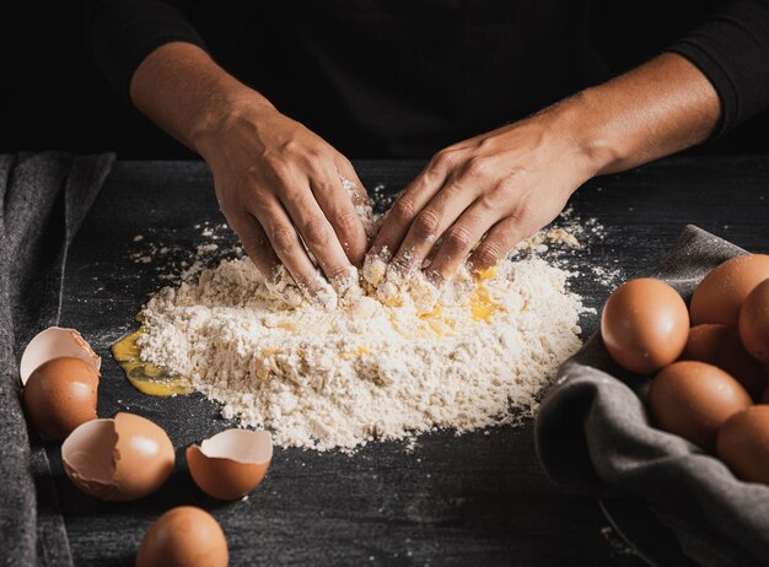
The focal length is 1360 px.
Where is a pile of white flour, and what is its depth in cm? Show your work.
Pixel: (367, 354)
Edges: (143, 354), (577, 346)
Size in pixels = √((577 - 143)² + (354 - 346)²) = 434 px
Physical size ≈ 28.0 cm
Distance from the camera = focal length × physical size / size in pixels = 1360 × 28.0 / 434 = 87.7 cm
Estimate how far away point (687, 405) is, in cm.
74.6
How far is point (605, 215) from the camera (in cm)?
105.9
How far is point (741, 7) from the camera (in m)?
1.067
